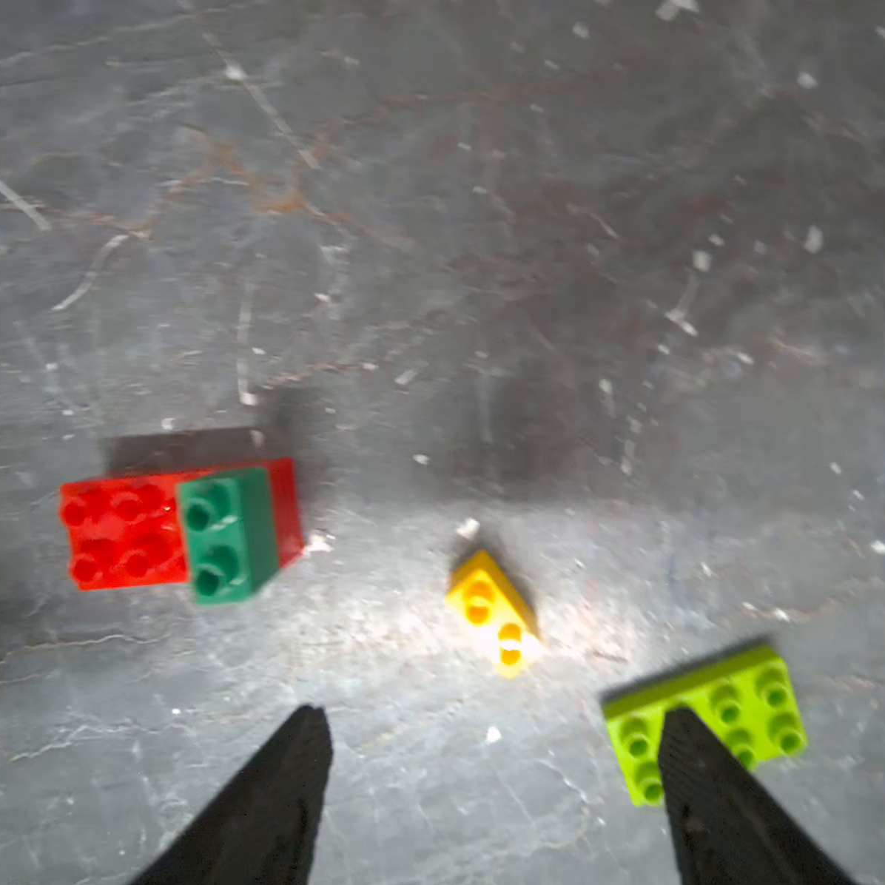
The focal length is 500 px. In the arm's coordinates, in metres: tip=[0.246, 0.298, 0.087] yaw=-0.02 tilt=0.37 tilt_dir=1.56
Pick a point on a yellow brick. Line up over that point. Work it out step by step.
Yellow brick: pixel (494, 609)
Where the gripper would land: (507, 600)
Offset right in the picture ≈ -0.004 m
Offset up in the picture ≈ -0.001 m
Picture right, in the arm's axes = (cos(yaw), sin(yaw)) = (cos(-0.02), sin(-0.02)) = (1.000, -0.020)
Picture up, in the arm's axes = (-sin(yaw), cos(yaw)) = (0.020, 1.000)
Move = offset right × picture right + offset up × picture up = -0.004 × (1.000, -0.020) + (-0.001) × (0.020, 1.000) = (-0.004, -0.001) m
New position = tip + move = (0.246, 0.298) + (-0.004, -0.001) = (0.242, 0.297) m
Length of the move = √((-0.004)² + (-0.001)²) = 0.004 m
Lined up already (within 0.02 m)? 0.004 < 0.02, so yes
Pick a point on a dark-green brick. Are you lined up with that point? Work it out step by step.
Dark-green brick: pixel (229, 535)
Where the gripper would land: (507, 600)
Offset right in the picture ≈ -0.074 m
Offset up in the picture ≈ 0.025 m
Picture right, in the arm's axes = (cos(yaw), sin(yaw)) = (cos(-0.02), sin(-0.02)) = (1.000, -0.020)
Picture up, in the arm's axes = (-sin(yaw), cos(yaw)) = (0.020, 1.000)
Move = offset right × picture right + offset up × picture up = -0.074 × (1.000, -0.020) + 0.025 × (0.020, 1.000) = (-0.073, 0.026) m
New position = tip + move = (0.246, 0.298) + (-0.073, 0.026) = (0.173, 0.324) m
Length of the move = √((-0.073)² + 0.026²) = 0.077 m
Lined up (within 0.02 m)? 0.077 ≥ 0.02, so no
